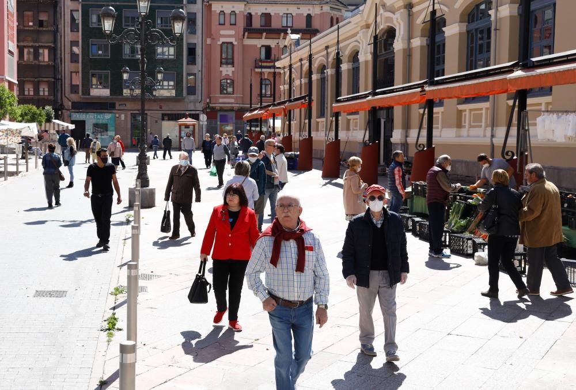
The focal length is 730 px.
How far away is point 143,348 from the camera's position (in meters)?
7.15

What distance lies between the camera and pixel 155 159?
1797 inches

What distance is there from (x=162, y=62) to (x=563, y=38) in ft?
185

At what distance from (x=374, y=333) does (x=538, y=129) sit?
8.64m

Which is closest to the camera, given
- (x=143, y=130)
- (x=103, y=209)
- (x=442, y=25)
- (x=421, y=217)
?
(x=103, y=209)

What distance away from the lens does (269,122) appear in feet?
164

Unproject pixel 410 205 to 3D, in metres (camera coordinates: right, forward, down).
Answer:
(2.64, 15.62, 0.24)

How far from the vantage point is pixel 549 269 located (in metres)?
9.30

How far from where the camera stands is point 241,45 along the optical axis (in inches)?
2724

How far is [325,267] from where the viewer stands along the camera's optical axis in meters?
5.62

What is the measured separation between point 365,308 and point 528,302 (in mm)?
3136

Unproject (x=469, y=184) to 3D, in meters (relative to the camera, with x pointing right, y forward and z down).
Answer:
(5.52, 22.17, -0.33)

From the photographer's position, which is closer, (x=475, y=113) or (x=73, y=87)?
(x=475, y=113)

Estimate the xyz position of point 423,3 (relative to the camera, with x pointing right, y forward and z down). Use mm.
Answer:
(4899, 26266, -6927)

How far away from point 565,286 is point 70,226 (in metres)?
10.6

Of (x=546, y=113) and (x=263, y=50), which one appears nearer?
(x=546, y=113)

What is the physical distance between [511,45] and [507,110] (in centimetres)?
187

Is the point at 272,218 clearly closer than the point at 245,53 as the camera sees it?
Yes

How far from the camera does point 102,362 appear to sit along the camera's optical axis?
263 inches

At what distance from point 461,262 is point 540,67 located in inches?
156

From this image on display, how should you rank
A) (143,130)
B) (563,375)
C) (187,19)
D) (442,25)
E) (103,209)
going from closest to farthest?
1. (563,375)
2. (103,209)
3. (143,130)
4. (442,25)
5. (187,19)

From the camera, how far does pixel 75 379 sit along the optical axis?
628 centimetres

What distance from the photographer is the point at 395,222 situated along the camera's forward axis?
6.66 m
